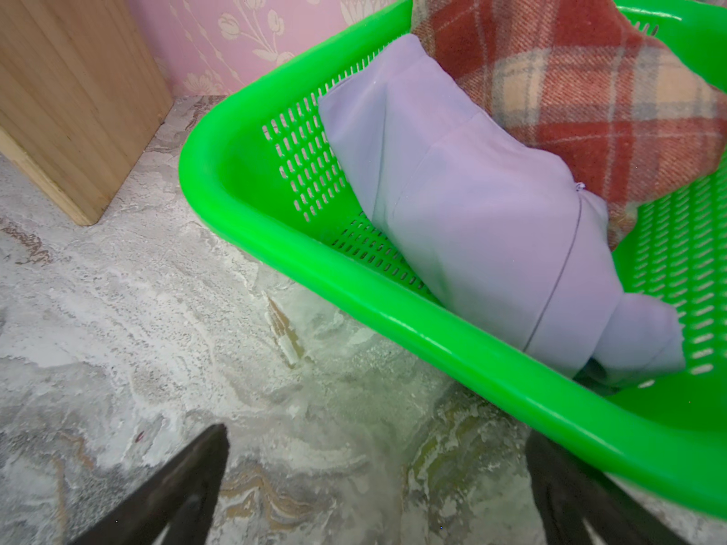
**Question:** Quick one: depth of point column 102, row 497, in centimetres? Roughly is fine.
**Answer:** Point column 102, row 497 sits about 15 centimetres away.

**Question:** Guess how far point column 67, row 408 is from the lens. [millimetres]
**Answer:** The camera is 176 millimetres from point column 67, row 408.

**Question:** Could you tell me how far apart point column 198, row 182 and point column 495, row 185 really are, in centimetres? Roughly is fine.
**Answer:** Straight line: 13 centimetres.

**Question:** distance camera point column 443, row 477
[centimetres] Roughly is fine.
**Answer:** About 15 centimetres.

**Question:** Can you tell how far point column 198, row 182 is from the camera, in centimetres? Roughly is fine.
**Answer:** The camera is 13 centimetres from point column 198, row 182.

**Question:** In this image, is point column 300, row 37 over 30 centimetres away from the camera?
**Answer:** Yes

